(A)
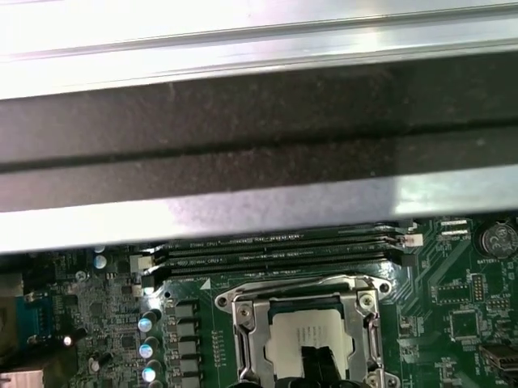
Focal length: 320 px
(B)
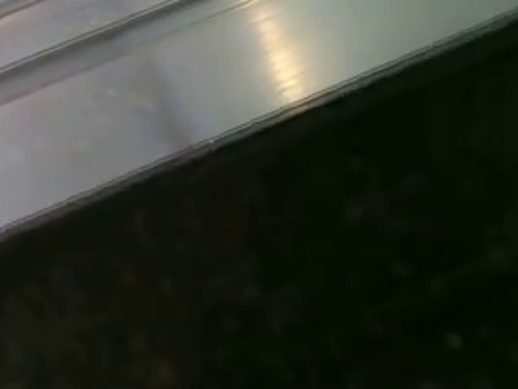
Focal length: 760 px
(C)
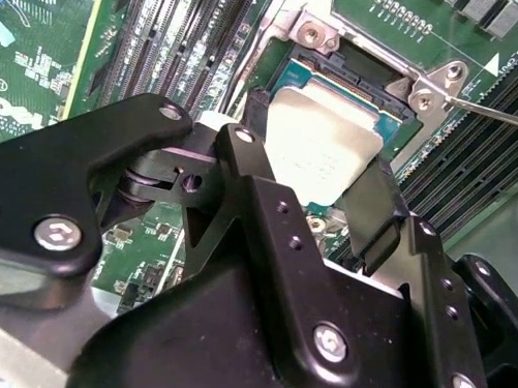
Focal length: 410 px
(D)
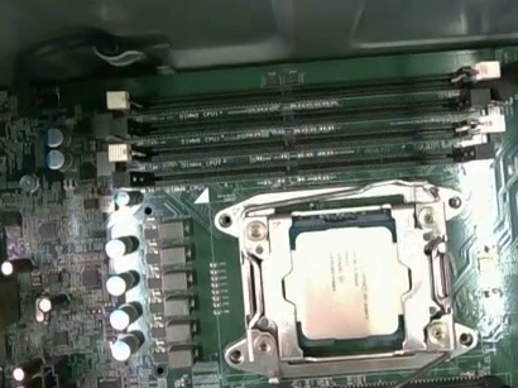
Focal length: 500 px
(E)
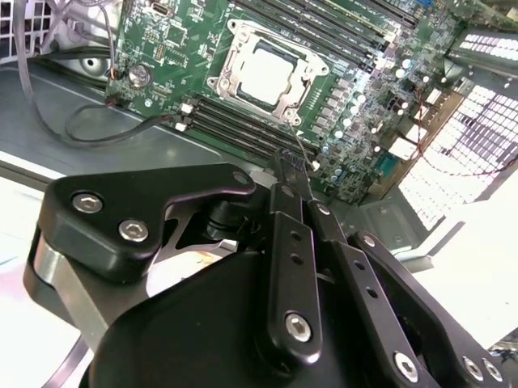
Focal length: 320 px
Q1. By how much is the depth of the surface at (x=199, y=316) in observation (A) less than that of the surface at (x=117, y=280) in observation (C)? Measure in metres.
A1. 0.038 m

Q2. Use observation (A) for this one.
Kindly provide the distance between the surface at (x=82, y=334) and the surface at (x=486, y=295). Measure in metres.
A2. about 0.238 m

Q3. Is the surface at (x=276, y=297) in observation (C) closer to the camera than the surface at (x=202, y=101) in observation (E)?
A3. yep

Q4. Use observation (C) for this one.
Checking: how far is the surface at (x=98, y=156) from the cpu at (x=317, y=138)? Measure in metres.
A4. about 0.082 m

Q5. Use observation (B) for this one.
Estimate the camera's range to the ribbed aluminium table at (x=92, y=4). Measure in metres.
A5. about 0.208 m

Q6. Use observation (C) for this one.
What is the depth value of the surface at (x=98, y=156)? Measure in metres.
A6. about 0.083 m

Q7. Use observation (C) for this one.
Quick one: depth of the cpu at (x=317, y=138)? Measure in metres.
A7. about 0.145 m

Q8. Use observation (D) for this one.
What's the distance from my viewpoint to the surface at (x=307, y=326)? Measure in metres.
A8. about 0.199 m

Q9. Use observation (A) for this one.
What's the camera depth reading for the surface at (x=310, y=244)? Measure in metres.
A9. about 0.185 m

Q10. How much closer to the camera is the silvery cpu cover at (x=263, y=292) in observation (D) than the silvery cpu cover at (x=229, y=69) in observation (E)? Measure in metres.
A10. 0.102 m

